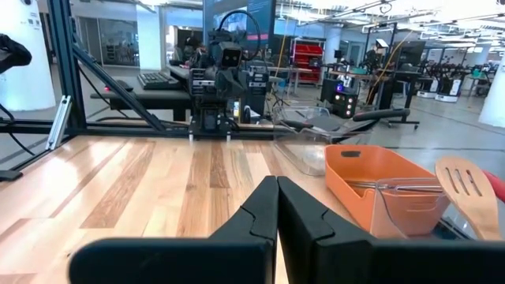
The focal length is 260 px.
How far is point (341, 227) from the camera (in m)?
0.063
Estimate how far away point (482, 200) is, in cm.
30.8
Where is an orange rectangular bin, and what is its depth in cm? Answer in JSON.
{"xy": [368, 164], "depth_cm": 55.4}
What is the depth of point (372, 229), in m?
0.389
